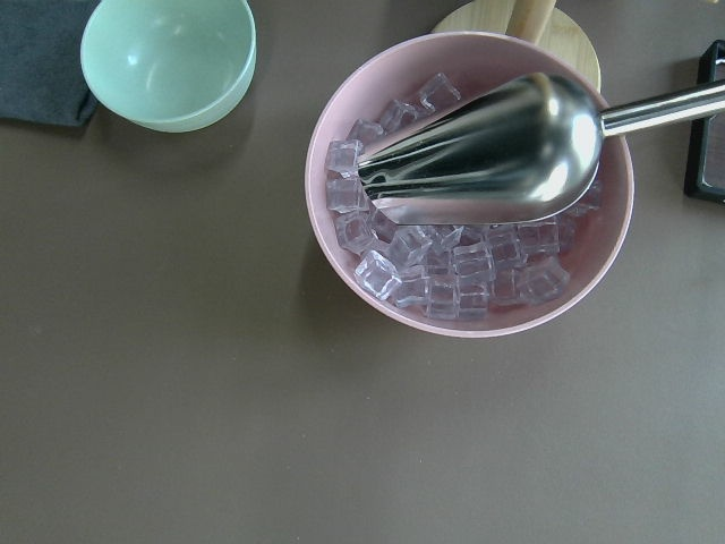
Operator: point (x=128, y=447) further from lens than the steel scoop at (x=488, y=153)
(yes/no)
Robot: Yes.
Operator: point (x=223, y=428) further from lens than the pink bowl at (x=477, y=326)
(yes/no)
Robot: Yes.
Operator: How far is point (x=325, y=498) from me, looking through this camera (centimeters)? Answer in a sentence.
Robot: Point (x=325, y=498) sits 37.3 cm from the camera.
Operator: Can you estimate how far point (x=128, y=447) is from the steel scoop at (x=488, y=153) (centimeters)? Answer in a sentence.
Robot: The distance of the steel scoop at (x=488, y=153) from point (x=128, y=447) is about 32.8 cm.
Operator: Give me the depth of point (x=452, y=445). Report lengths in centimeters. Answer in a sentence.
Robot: Along the camera's viewing axis, point (x=452, y=445) is 37.7 cm out.
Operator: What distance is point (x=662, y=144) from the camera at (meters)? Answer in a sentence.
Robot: The z-distance from the camera to point (x=662, y=144) is 0.417 m.
